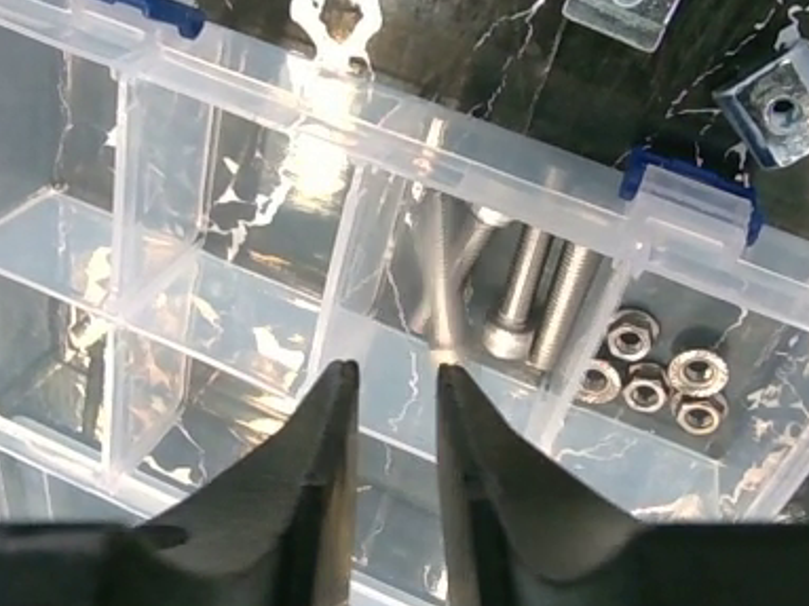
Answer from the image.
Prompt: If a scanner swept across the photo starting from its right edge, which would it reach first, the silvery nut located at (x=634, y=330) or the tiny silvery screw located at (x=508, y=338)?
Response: The silvery nut.

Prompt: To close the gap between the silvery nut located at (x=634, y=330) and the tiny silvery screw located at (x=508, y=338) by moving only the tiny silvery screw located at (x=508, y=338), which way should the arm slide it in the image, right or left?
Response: Right.

